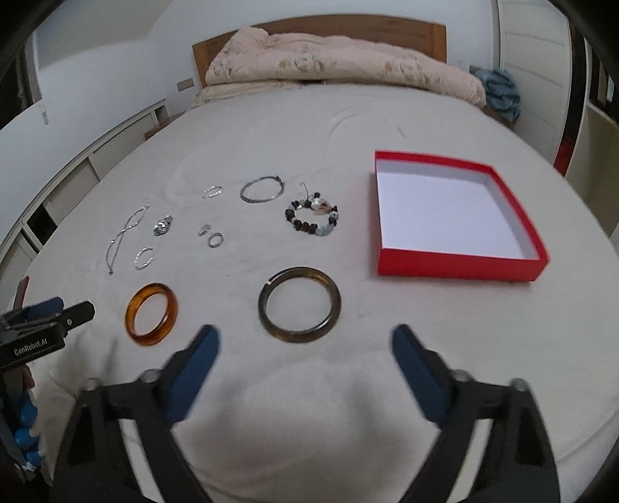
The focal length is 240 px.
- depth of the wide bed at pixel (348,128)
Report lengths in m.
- about 0.485 meters
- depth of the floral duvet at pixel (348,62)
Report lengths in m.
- about 0.866 meters
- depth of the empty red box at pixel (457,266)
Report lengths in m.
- about 0.185 meters
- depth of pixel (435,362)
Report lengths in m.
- about 0.074 meters
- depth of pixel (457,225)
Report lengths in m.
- about 0.244 meters
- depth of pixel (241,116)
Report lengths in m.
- about 0.684 meters
